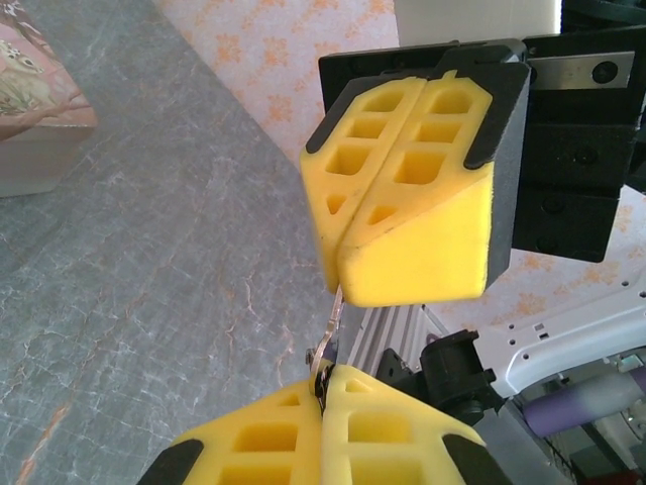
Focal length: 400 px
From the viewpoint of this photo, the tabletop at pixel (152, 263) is 37 cm away.
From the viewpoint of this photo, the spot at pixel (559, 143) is 12 cm away.
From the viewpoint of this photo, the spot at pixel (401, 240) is 8 cm away.
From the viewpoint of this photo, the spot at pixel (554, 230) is 13 cm away.
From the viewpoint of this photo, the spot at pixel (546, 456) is 80 cm away.
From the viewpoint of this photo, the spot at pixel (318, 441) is 6 cm away.
